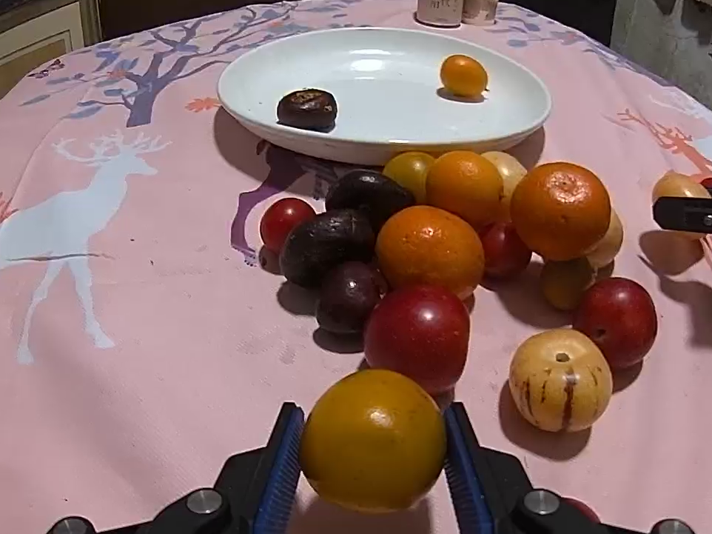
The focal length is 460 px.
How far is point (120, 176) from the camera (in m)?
0.270
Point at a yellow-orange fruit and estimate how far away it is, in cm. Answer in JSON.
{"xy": [373, 441], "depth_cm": 9.8}
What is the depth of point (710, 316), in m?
0.200
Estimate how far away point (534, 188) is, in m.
0.179
